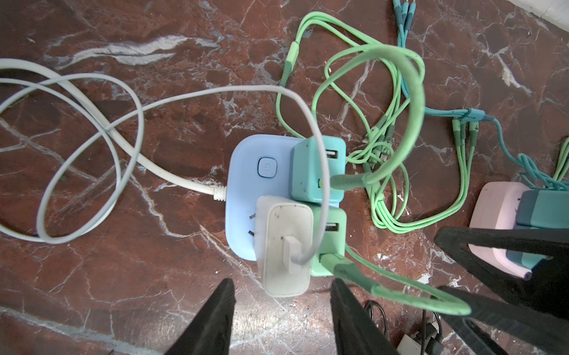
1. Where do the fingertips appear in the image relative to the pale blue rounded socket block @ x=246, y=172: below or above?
below
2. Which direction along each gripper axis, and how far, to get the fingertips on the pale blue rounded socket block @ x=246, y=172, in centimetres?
left: 2.4, up: 2.8, forward: 6.4
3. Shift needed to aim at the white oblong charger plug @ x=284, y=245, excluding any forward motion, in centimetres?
right: 0.2, up: 1.1
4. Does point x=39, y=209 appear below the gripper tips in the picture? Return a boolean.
false
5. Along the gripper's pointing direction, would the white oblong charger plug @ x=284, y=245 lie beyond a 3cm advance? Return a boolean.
false
